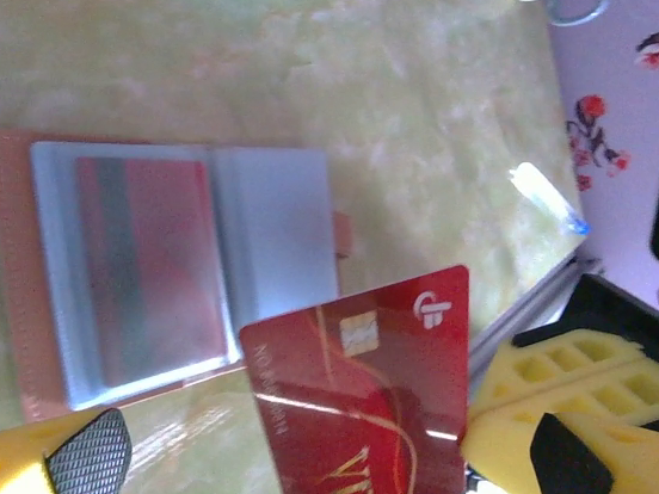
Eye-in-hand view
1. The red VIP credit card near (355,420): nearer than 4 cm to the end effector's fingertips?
yes
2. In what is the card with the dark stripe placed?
The card with the dark stripe is inside a sleeve of the open card holder.
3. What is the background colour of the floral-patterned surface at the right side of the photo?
The background of the floral-patterned surface is pale purple.
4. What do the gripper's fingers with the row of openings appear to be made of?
The gripper's fingers appear to be made of plastic or a rubber-like material.
